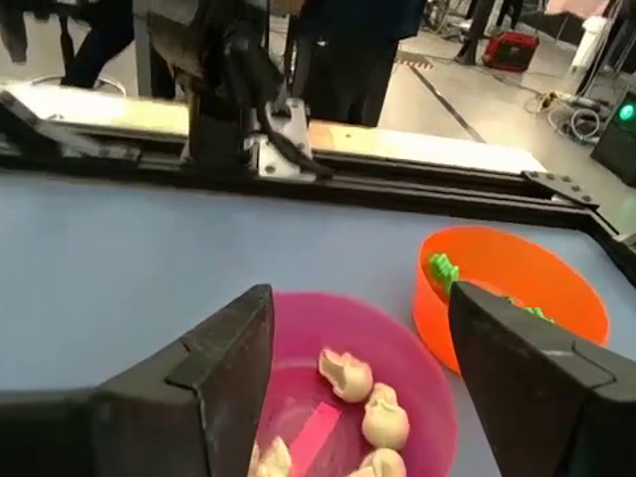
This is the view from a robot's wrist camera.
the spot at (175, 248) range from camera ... 31.0 cm.
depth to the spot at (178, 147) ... 40.1 cm.
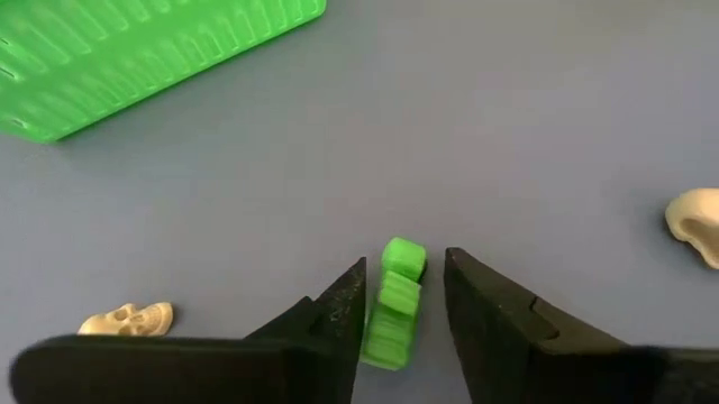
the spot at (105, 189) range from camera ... 12.2 cm.
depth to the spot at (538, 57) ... 12.1 cm.
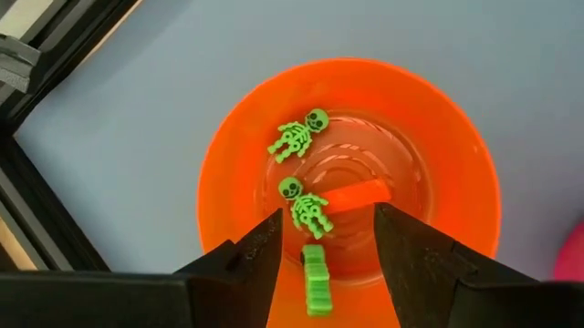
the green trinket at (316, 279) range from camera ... 13.4 cm.
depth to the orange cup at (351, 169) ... 15.5 cm.
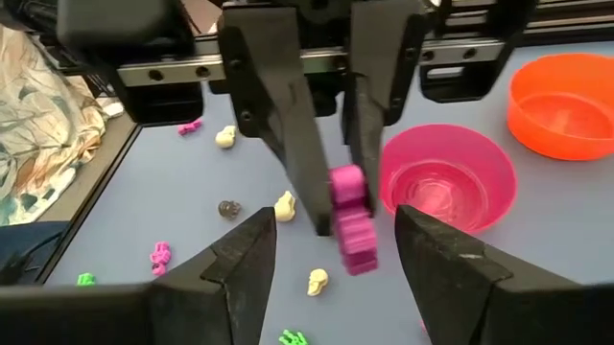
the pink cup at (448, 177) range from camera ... 32.1 cm.
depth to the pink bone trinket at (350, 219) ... 9.8 cm.
